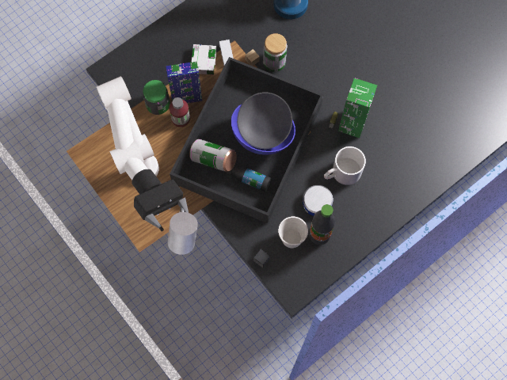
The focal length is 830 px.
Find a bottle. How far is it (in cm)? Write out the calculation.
Pixel: (250, 177)
Opposite edges: (231, 169), (268, 185)
Size in pixels = √((268 − 231)² + (185 − 169)²) = 40 px
True size ≈ 11.3 cm
Distance from the camera = focal length × true size ÷ size in pixels = 830 × 11.3 ÷ 40 = 234.5 cm
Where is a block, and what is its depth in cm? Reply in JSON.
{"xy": [261, 258], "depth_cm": 226.8}
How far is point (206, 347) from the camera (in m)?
3.15
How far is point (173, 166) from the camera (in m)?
2.31
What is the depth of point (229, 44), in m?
2.49
